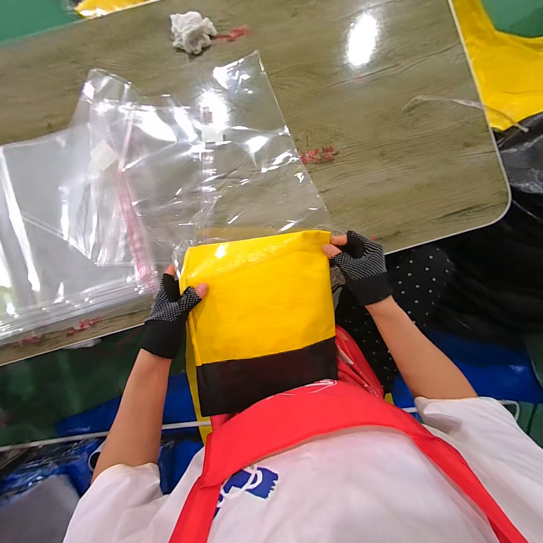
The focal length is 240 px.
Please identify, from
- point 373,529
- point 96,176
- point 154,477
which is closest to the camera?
point 373,529

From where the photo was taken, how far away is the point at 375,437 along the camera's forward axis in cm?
24.6

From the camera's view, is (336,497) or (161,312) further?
(161,312)

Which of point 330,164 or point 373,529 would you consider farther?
point 330,164

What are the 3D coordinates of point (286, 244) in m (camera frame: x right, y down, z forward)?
(0.023, -0.043, 0.376)

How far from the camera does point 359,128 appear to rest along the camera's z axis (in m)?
0.451

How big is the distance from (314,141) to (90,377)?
109.2 centimetres

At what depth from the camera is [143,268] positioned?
44.0 cm

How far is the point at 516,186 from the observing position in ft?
1.672

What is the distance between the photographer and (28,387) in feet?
2.997

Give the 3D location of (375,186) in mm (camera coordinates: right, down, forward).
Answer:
(199, -163, 453)

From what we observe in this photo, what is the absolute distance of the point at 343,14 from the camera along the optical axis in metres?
0.457

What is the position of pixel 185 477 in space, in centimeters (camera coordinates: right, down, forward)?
(-9.8, 23.3, 26.8)

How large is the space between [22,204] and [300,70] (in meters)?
0.587

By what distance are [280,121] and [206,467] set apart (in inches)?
20.81

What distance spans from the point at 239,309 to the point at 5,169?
0.527 metres

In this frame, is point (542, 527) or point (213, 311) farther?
point (213, 311)

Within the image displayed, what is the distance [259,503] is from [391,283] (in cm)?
40.0

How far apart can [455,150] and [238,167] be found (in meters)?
0.420

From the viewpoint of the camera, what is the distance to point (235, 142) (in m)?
0.448

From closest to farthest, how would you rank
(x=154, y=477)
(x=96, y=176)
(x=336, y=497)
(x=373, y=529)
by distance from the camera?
(x=373, y=529), (x=336, y=497), (x=154, y=477), (x=96, y=176)

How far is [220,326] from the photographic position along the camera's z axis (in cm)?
36.0

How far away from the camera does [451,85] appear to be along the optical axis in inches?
17.94
